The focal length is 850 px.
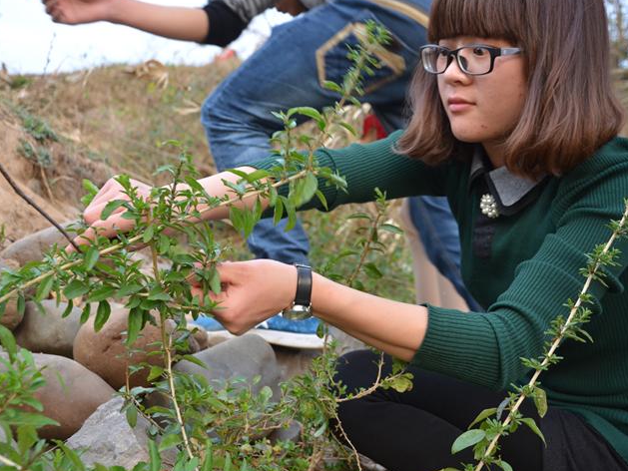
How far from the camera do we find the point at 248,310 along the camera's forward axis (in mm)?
1552

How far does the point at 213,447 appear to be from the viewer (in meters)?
1.74

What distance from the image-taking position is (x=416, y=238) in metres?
3.68

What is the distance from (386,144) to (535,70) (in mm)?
537

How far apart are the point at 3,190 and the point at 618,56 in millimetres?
5569

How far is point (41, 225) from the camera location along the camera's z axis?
3549mm

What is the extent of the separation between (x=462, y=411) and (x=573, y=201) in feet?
2.04

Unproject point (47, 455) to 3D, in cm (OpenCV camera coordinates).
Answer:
(-44, 36, 141)

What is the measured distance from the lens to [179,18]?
3.18 meters

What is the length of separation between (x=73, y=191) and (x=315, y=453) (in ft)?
7.91

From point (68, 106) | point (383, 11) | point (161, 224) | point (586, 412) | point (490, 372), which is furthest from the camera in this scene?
point (68, 106)

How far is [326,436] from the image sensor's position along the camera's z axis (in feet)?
7.30

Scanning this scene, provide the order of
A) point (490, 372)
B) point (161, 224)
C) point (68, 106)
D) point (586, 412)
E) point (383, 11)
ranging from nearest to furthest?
point (161, 224), point (490, 372), point (586, 412), point (383, 11), point (68, 106)

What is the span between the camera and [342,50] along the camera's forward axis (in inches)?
120

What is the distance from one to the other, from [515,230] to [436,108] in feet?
1.36

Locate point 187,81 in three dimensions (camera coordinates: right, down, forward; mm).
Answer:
(-1039, -1264, 6976)

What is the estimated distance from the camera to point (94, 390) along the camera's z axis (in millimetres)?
2225

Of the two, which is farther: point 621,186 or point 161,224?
point 621,186

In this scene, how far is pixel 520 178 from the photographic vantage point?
216 cm

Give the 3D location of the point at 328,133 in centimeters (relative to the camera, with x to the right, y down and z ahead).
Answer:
(3, -20, 165)

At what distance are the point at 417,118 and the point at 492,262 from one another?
0.44m

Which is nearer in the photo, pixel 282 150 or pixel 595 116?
pixel 282 150

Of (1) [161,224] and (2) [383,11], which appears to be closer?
(1) [161,224]
